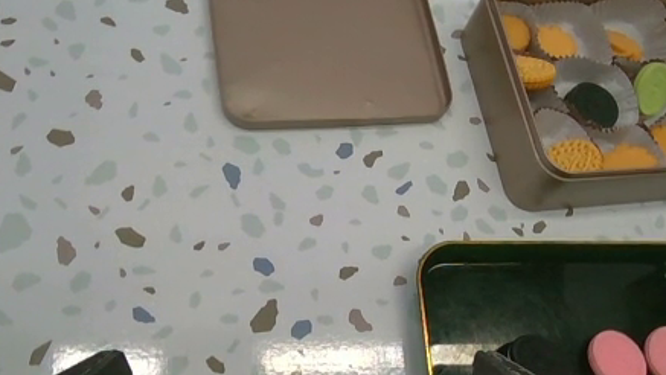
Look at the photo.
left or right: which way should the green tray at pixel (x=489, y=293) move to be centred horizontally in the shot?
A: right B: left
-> B
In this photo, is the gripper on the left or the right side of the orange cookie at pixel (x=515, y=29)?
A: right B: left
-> B
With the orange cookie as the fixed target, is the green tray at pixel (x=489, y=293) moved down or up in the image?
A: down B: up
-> B
